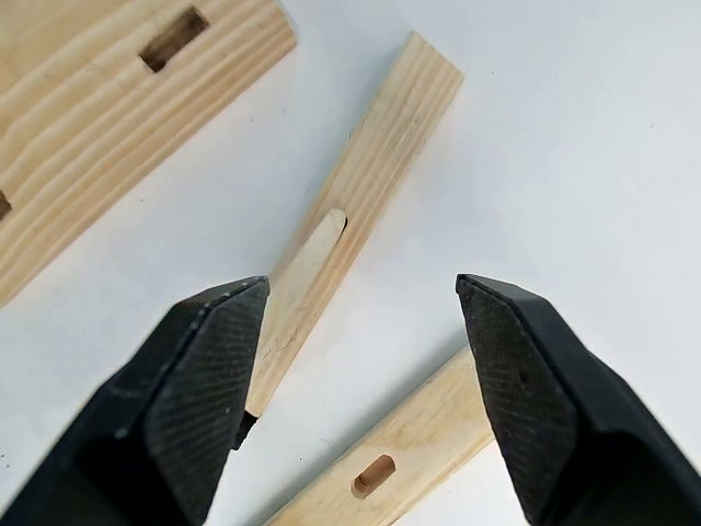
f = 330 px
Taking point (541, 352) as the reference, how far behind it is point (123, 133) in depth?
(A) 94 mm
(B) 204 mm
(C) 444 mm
(A)
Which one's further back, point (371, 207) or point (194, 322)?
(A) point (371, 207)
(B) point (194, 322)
(A)
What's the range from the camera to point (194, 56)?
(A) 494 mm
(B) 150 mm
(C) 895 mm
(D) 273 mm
(B)
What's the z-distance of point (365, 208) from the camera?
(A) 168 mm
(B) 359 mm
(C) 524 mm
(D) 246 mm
(A)
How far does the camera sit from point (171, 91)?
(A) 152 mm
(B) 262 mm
(A)
